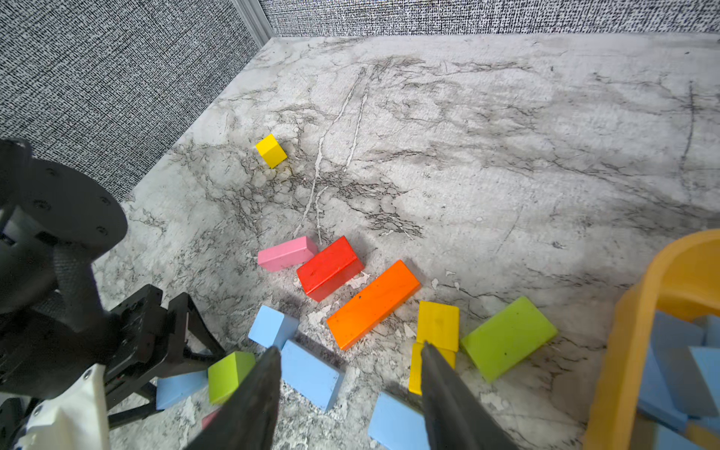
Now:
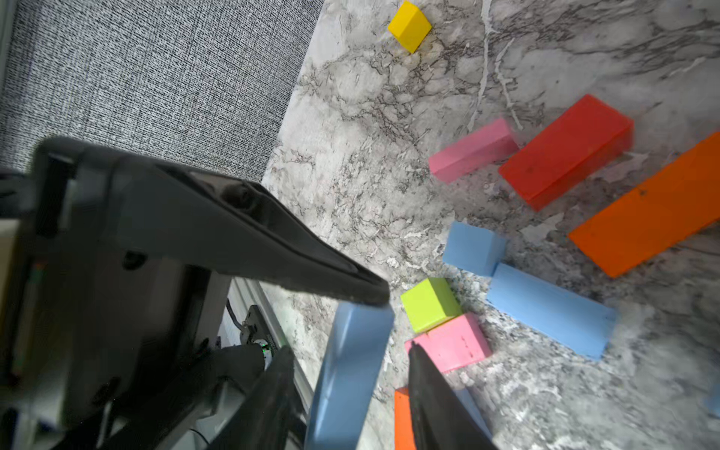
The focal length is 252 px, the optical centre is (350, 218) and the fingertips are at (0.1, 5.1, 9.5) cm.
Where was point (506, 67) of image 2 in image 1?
[321, 202]
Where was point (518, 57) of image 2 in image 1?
[327, 198]
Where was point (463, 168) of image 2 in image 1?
[282, 264]
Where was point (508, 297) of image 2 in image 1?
[287, 367]
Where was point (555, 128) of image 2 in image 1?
[328, 250]
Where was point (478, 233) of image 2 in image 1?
[275, 316]
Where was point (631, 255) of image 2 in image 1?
[350, 335]
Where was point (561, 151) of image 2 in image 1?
[327, 266]
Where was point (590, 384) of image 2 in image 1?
[324, 430]
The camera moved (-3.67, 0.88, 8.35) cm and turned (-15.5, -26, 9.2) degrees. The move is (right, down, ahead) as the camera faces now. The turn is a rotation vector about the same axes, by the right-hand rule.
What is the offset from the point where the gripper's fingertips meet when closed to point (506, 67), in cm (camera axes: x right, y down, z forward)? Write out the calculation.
Same point in image 1: (321, 202)
Lens distortion: small
Corrected for the turn = (321, 202) rotated by (15.5, 26, -9.2) degrees = (432, 122)
Disparity in x = 432 - 506 = -74 px
Pixels from centre = 432 - 350 = 82 px
Depth = (focal length · move right - pixels from centre · move ahead) / disparity = (252 · (-3.67) - 82 · 8.35) / (-74) = (-924.84 - 684.7) / (-74) = -1609.54 / (-74) = 21.8 cm
Right of the camera ≈ 13.5 cm
Down from the camera ≈ -12.2 cm
Offset = (right, down, depth) - fingertips = (13.5, -12.2, 21.8) - (0.1, 5.1, 9.5) = (13.4, -17.3, 12.3) cm
Between the fingers? no
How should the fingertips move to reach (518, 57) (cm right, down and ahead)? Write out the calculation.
Same point in image 1: (327, 198)
Lens distortion: small
Corrected for the turn = (327, 198) rotated by (15.5, 26, -9.2) degrees = (439, 116)
Disparity in x = 439 - 518 = -79 px
Pixels from centre = 439 - 350 = 89 px
Depth = (focal length · move right - pixels from centre · move ahead) / disparity = (252 · (-3.67) - 89 · 8.35) / (-79) = (-924.84 - 743.15) / (-79) = -1667.99 / (-79) = 21.1 cm
Right of the camera ≈ 14.1 cm
Down from the camera ≈ -12.6 cm
Offset = (right, down, depth) - fingertips = (14.1, -12.6, 21.1) - (0.1, 5.1, 9.5) = (14.0, -17.7, 11.6) cm
Between the fingers? no
